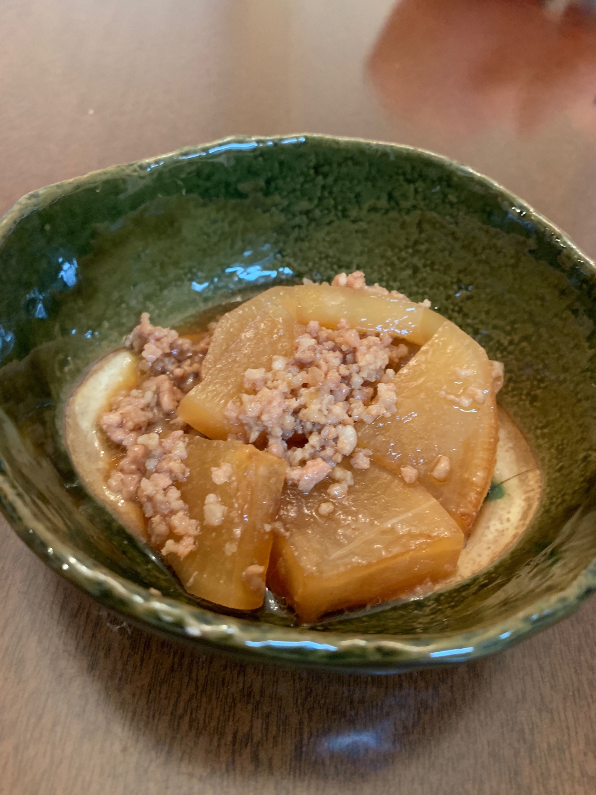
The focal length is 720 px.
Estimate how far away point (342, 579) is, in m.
0.141
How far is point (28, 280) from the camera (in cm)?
17.0
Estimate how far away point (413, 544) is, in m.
0.146
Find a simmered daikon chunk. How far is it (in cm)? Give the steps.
Position in the image: (442, 423)
Edge pixels: (442, 324), (463, 529)
Apparent span = √((463 - 442)² + (529 - 324)²) = 206 px
True span ≈ 4.8 cm
Depth = focal length × true span / apparent span = 720 × 4.8 / 206 = 16.8 cm
